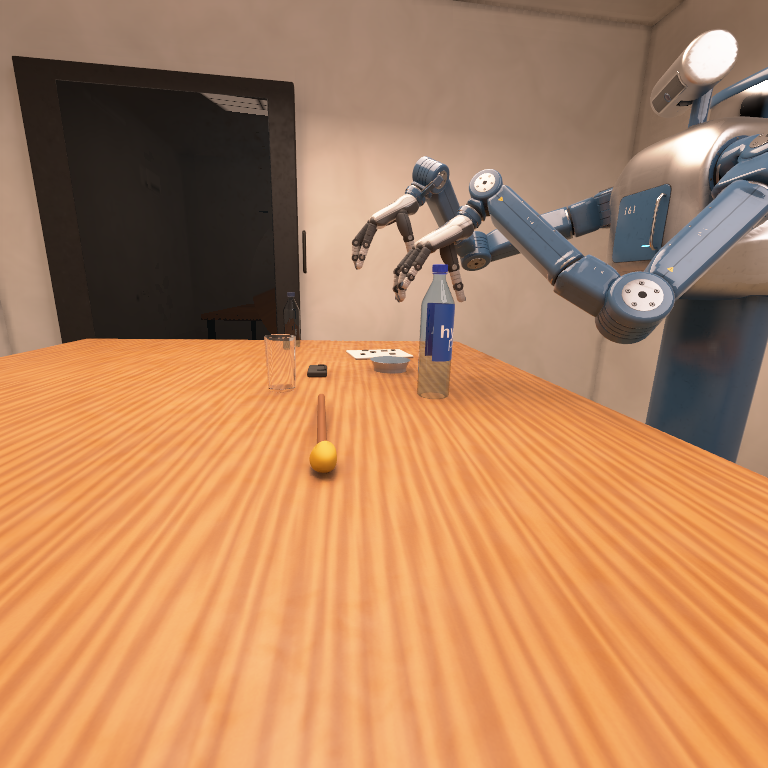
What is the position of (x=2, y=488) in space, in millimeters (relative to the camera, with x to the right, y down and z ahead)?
(-463, 127, 469)

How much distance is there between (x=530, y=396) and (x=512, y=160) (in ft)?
7.546

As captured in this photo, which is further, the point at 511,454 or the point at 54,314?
the point at 54,314

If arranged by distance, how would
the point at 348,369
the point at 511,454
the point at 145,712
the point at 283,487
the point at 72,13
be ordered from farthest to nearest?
the point at 72,13, the point at 348,369, the point at 511,454, the point at 283,487, the point at 145,712

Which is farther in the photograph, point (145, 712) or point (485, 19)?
point (485, 19)

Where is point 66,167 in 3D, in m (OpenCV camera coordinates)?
(-1.784, -1.217, 2.175)

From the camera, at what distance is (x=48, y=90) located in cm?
208.1

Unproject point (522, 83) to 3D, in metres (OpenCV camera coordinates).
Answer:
(0.888, -1.928, 2.482)

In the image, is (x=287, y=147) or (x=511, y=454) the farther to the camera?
(x=287, y=147)

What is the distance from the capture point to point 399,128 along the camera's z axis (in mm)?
2453

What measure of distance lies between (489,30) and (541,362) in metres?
2.171

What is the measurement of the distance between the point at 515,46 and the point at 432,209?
2091 millimetres

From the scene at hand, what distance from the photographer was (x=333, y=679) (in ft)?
0.826

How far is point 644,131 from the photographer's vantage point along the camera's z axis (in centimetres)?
257.1

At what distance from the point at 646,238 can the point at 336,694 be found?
123.0cm

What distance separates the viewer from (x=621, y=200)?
112.5cm

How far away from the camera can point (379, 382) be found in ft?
3.415

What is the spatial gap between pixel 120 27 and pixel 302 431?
285.9cm

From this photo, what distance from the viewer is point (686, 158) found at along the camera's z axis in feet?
3.042

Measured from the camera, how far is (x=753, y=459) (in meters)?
1.919

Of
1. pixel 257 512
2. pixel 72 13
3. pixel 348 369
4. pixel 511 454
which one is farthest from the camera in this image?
pixel 72 13

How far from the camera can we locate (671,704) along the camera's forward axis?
0.242 m

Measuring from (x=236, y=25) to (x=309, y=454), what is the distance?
110.33 inches
